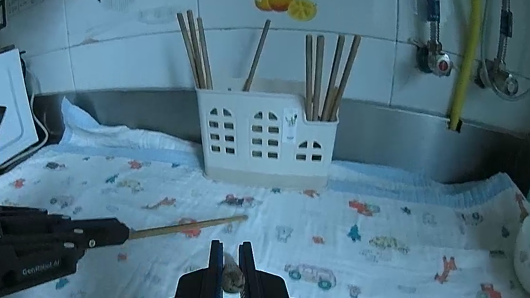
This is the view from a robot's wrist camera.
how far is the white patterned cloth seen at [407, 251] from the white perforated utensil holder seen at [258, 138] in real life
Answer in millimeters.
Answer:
About 243 mm.
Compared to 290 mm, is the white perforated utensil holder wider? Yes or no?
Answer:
No.
